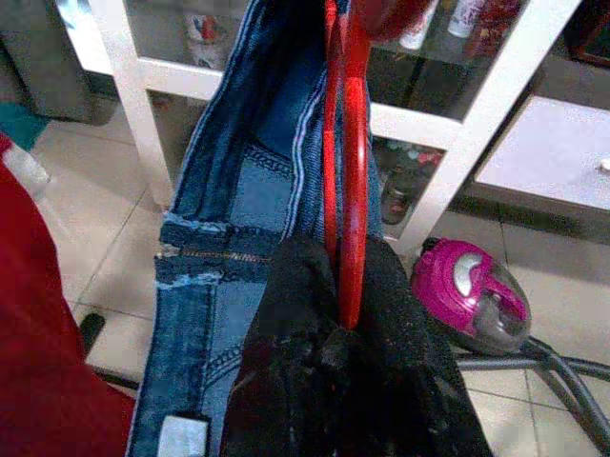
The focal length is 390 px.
What's the z-distance of point (451,150) from the camera? 66.4 cm
Given point (453,38) and point (443,311), return the one farther from the camera. point (443,311)
Can you tell how far point (558,131) is from the camera? 58.3 cm
Give me the range from the camera to point (572,179). 63.6 cm
